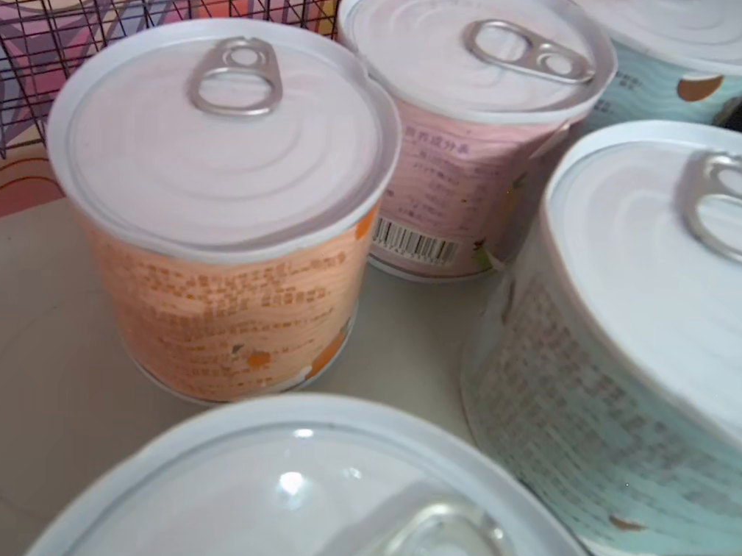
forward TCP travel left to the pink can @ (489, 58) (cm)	7.3
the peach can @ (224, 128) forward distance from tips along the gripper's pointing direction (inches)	1.8
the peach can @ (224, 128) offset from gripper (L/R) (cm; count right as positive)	-1.7
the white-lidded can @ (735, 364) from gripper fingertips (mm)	78
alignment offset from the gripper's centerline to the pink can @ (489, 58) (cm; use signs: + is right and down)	5.0, -6.8
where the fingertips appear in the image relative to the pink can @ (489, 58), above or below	below
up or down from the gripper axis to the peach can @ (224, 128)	up
